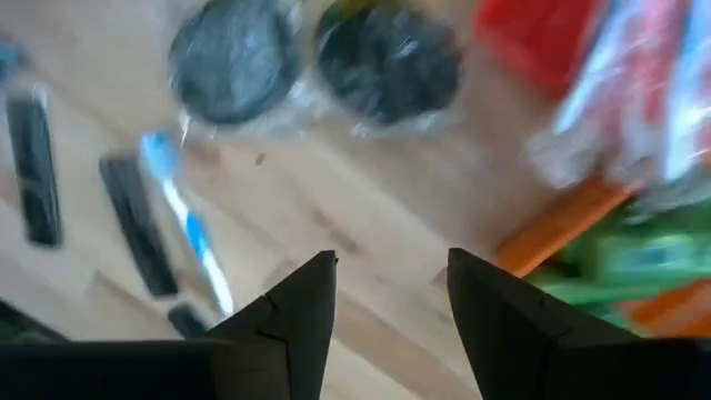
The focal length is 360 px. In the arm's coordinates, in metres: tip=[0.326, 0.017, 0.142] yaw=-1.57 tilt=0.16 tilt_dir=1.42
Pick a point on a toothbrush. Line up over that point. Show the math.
Toothbrush: at (159, 153)
Going straight down, the gripper lands at: (412, 157)
Error right in the picture: about -0.180 m
Error up in the picture: about 0.001 m
Picture right, in the arm's axes = (cos(yaw), sin(yaw)) = (cos(-1.57), sin(-1.57)) = (0.001, -1.000)
Picture up, in the arm's axes = (-sin(yaw), cos(yaw)) = (1.000, 0.001)
Move = error right * picture right + error up * picture up = -0.180 * (0.001, -1.000) + 0.001 * (1.000, 0.001) = (0.001, 0.180) m
New position = tip + move = (0.326, 0.017) + (0.001, 0.180) = (0.327, 0.197) m
Distance to move = sqrt(0.001^2 + 0.180^2) = 0.180 m
Lined up before moving (within 0.02 m)? 0.180 >= 0.02, so no
